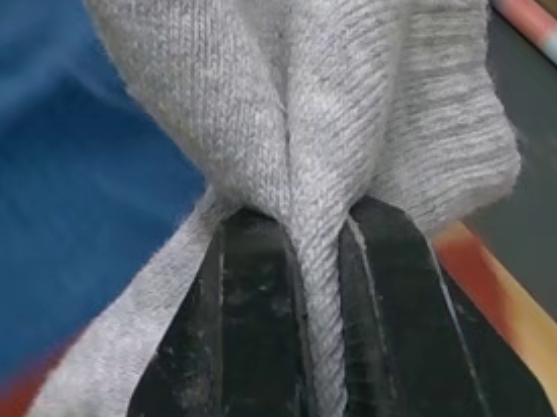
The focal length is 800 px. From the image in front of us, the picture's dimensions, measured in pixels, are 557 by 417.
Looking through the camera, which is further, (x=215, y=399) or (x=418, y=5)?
(x=418, y=5)

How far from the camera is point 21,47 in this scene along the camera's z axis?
0.303 m

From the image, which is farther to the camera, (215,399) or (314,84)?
(314,84)

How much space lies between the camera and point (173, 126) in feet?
0.303

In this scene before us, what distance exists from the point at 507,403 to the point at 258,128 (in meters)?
0.040

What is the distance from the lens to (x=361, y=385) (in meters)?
0.071

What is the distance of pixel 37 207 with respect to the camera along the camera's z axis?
0.270 metres

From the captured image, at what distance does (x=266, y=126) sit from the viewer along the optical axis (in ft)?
0.295

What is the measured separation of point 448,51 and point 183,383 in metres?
0.063

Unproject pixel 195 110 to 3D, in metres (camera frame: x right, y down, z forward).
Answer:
(-0.010, -0.011, 0.089)

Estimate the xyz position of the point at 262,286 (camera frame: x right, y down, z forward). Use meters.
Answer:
(-0.002, 0.007, 0.075)

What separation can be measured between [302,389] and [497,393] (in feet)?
0.052

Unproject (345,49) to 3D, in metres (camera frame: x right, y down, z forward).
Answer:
(0.008, -0.019, 0.095)

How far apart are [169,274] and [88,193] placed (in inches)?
7.04

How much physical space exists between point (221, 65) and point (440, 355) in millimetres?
40

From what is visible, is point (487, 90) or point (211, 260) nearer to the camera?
point (211, 260)

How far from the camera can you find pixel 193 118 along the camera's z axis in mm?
90

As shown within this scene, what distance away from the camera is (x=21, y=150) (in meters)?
0.272

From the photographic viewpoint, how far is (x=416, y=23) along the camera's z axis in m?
0.106

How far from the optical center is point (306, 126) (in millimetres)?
91
